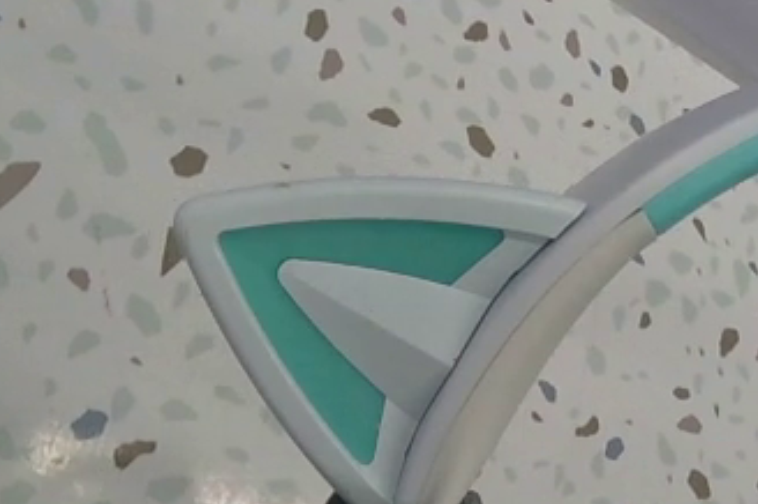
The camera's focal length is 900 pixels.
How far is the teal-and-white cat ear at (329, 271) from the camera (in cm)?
11.3
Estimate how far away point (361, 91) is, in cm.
49.4
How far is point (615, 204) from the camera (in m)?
0.111
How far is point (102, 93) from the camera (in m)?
0.421
